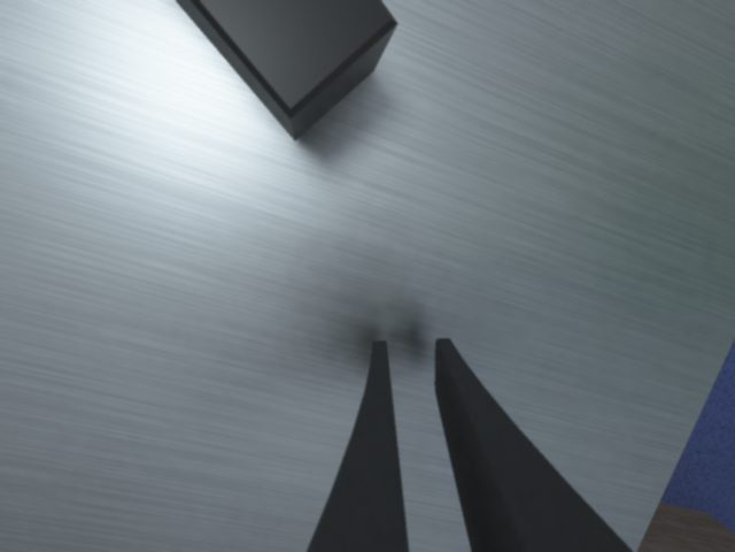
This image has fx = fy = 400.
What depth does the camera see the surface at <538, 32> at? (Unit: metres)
0.111 m
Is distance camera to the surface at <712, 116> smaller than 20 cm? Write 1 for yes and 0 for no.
1
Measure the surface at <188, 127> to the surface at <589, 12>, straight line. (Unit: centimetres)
11.3 cm
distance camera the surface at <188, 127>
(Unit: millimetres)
103 mm
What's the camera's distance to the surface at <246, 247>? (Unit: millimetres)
110 mm
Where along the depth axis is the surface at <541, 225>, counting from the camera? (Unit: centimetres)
12.1 cm
